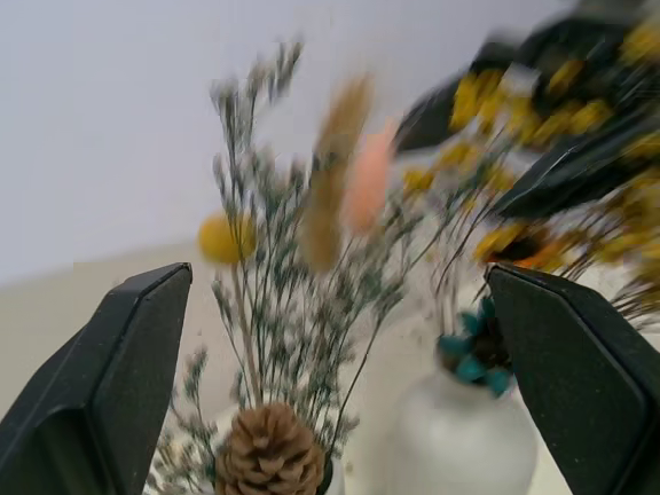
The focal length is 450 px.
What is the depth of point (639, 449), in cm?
6.2
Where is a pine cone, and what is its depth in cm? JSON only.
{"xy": [268, 463], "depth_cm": 18.2}
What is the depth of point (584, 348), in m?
0.07
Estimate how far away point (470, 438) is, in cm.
22.3
